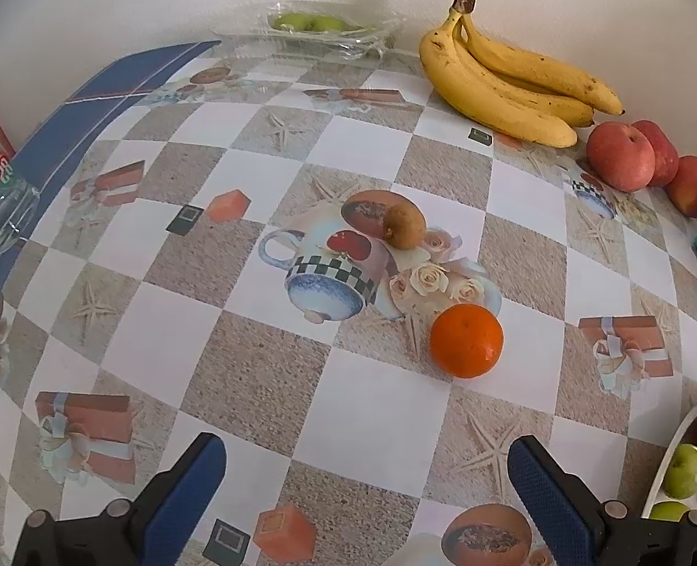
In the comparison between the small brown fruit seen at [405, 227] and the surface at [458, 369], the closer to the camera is the surface at [458, 369].
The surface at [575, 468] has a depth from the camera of 14.0 centimetres.
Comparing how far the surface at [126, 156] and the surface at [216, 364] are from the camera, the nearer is the surface at [216, 364].
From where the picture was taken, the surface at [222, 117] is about 26.7 centimetres away.
